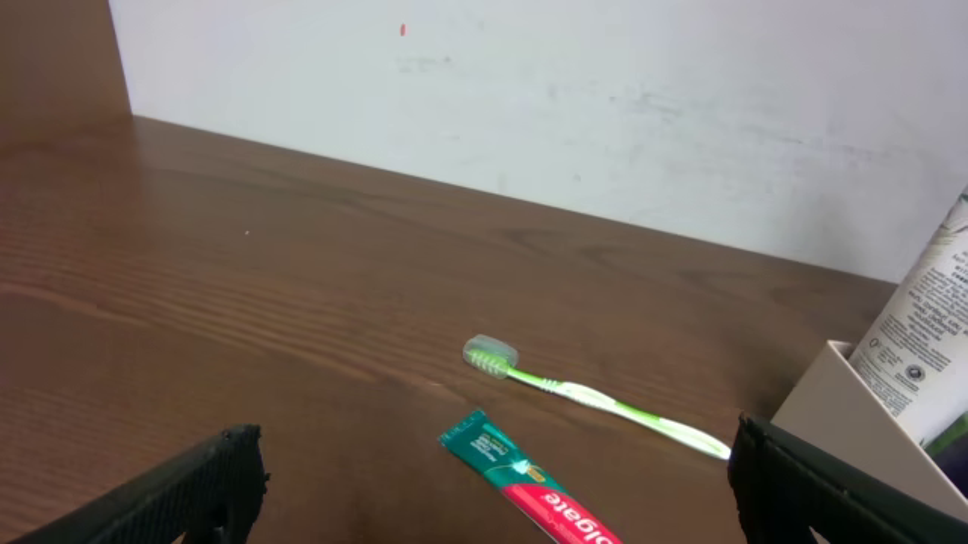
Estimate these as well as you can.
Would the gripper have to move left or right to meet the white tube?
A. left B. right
B. right

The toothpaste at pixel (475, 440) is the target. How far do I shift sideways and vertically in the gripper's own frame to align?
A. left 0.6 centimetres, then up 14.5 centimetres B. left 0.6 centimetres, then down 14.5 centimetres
B. left 0.6 centimetres, then down 14.5 centimetres

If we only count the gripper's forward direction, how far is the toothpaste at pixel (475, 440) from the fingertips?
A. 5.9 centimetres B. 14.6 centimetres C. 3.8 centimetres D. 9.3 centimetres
B. 14.6 centimetres

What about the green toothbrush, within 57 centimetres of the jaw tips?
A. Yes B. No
A. Yes

